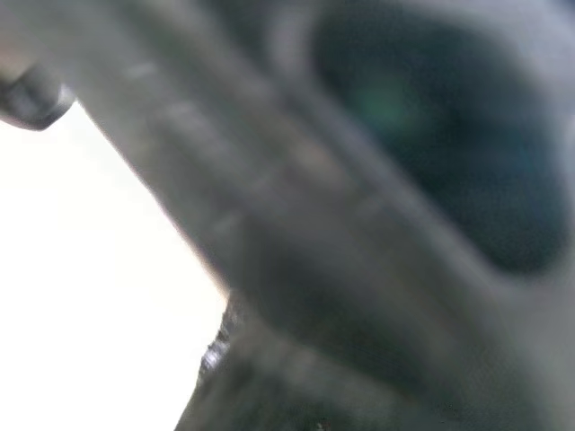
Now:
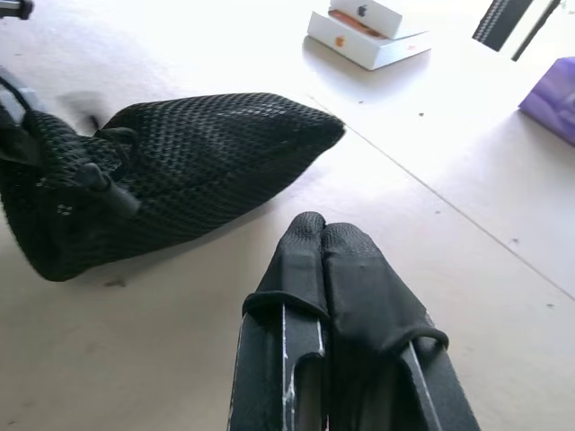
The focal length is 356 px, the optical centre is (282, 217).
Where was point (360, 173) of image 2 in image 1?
out of view
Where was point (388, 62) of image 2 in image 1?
out of view
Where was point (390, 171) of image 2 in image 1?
out of view
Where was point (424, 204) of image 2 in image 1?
out of view
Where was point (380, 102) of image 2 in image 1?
out of view
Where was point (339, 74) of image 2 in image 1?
out of view
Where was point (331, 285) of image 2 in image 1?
on the gripper
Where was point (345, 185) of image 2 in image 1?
out of view
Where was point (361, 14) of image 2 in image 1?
out of view
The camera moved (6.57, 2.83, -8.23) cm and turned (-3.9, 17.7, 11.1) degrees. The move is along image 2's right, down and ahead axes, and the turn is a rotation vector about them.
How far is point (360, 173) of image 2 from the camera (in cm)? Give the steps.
Same point in image 1: out of view, so can't triangulate
Depth ≈ 24.5 cm
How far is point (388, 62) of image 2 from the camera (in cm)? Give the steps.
Same point in image 1: out of view, so can't triangulate
Depth ≈ 37.2 cm
